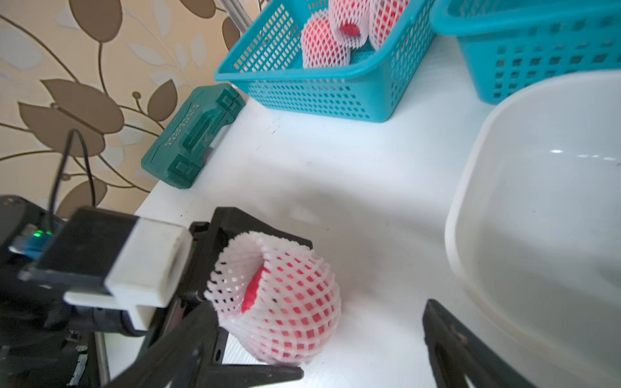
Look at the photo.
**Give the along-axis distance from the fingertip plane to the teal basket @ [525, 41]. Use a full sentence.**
The forward offset of the teal basket @ [525, 41] from the gripper's fingertips along the tool axis is 0.122 meters.

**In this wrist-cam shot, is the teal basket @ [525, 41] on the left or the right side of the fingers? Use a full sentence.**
With the gripper as reference, the teal basket @ [525, 41] sits to the right.

